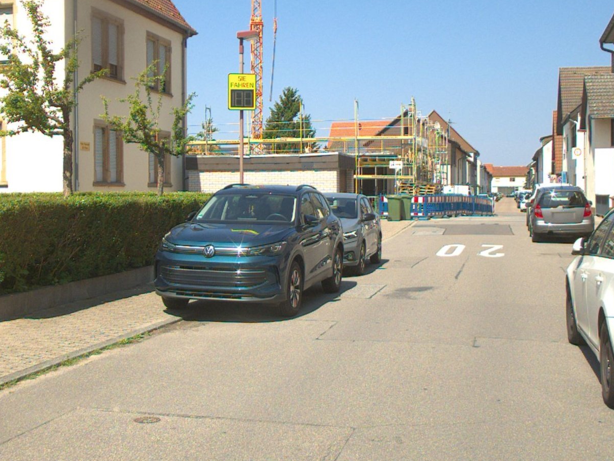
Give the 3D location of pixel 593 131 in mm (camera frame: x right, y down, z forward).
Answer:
(14253, -4723, 41972)

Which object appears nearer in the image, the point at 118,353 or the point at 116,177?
the point at 118,353

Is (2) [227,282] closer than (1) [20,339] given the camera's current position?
No

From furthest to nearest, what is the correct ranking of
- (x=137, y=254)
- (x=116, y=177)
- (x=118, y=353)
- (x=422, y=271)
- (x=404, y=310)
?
1. (x=116, y=177)
2. (x=422, y=271)
3. (x=137, y=254)
4. (x=404, y=310)
5. (x=118, y=353)

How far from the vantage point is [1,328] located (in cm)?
904

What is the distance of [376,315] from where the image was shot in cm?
1081

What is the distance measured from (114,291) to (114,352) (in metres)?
4.03

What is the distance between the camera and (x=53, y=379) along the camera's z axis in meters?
7.18

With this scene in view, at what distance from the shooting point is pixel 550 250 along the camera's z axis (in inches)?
885

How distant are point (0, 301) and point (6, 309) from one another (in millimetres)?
155

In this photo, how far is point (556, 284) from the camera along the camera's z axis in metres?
14.7

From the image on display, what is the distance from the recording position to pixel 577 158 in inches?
2042

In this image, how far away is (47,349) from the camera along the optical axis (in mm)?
8220

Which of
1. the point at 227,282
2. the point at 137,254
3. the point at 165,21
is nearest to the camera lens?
the point at 227,282

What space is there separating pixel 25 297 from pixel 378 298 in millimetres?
5209

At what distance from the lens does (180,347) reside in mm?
8610

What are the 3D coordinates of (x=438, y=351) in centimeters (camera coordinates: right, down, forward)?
(130, 114, 834)

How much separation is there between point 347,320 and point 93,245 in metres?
3.69

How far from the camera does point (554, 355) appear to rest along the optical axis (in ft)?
27.2

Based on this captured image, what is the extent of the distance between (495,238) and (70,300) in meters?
17.6

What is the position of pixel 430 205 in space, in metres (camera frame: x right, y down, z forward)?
(5.65, -1.11, 38.33)

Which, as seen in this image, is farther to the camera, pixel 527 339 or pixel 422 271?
pixel 422 271

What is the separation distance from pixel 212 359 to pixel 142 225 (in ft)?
17.9
